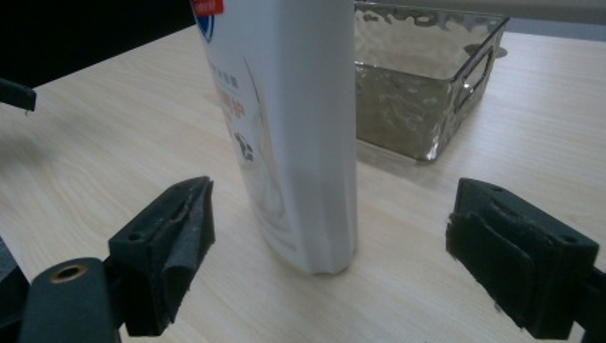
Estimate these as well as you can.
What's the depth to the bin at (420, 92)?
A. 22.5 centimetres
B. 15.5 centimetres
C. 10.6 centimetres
A. 22.5 centimetres

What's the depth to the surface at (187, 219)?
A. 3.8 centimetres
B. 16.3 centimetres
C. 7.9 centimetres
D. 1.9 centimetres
C. 7.9 centimetres

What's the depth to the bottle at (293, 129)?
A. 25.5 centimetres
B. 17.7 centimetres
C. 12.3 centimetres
C. 12.3 centimetres

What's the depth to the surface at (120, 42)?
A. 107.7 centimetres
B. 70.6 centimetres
A. 107.7 centimetres

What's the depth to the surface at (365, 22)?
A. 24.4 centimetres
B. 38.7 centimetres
B. 38.7 centimetres

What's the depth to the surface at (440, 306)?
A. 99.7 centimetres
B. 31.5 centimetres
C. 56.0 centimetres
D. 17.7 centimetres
D. 17.7 centimetres

